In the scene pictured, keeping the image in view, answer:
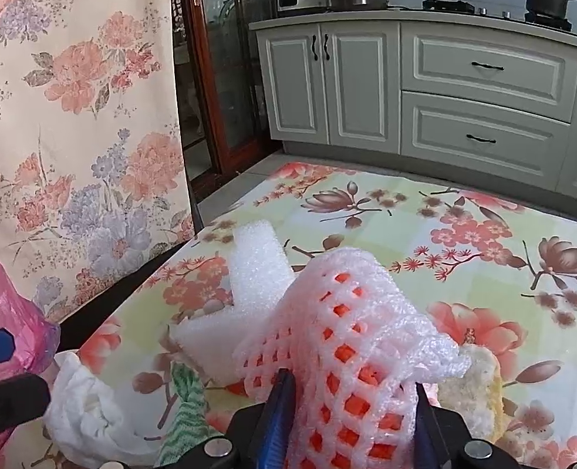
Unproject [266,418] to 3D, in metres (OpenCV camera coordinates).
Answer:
(-0.007, 0.047, 0.085)

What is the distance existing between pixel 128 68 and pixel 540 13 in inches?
61.39

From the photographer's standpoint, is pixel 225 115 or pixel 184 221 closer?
pixel 184 221

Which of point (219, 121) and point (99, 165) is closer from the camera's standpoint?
point (99, 165)

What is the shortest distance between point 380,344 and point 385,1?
6.280 ft

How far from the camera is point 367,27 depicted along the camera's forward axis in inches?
53.80

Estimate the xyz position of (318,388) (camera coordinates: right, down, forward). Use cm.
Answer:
(0.8, 4.4, 9.6)

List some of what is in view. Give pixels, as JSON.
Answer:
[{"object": "foam net", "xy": [343, 350]}]

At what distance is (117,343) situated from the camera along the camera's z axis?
24.3 cm

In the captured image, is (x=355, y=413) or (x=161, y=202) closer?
(x=355, y=413)

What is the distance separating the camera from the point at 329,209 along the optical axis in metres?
0.337

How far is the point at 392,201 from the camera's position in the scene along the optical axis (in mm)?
331

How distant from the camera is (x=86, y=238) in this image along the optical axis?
52.2cm

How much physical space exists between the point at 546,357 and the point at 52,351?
0.396 meters

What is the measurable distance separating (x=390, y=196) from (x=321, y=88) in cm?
149.5

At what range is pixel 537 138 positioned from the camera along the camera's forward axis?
117.9 centimetres

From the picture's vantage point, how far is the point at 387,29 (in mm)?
1325

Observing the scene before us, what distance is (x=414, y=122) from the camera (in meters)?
1.493
